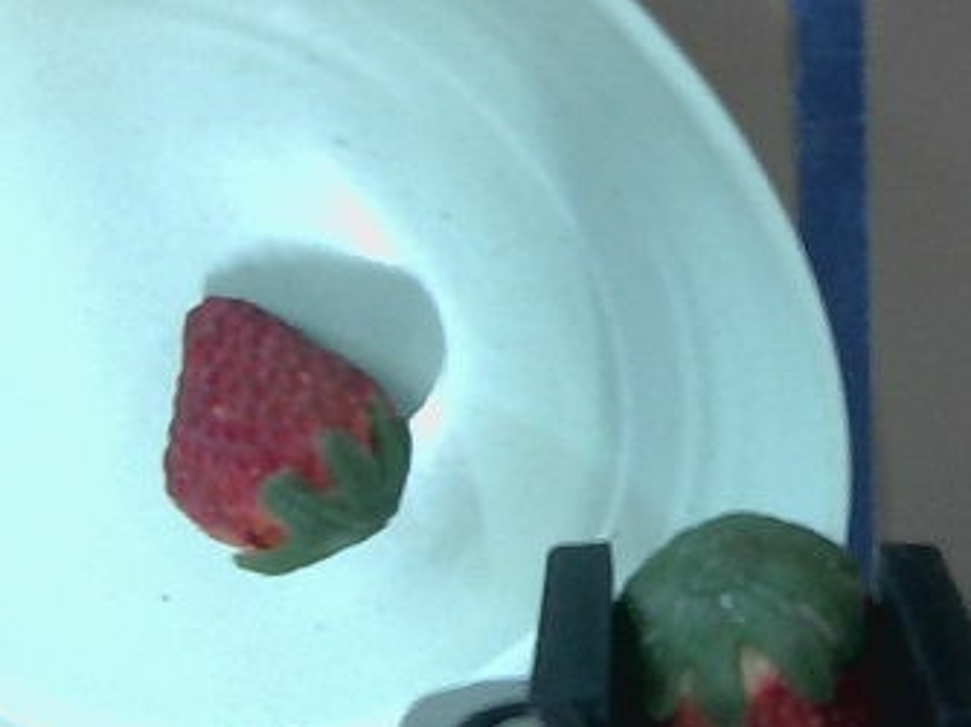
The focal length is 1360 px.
Check the wrist cam and decide if the hand goes up or down to aim at the pale mint plate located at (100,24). Format: JSON Answer: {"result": "up"}
Is the pale mint plate left or right of the robot hand? Format: JSON Answer: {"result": "left"}
How far does the TCP still need to travel forward to reach the level of the pale mint plate (millimetres)? Format: JSON Answer: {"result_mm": 27}
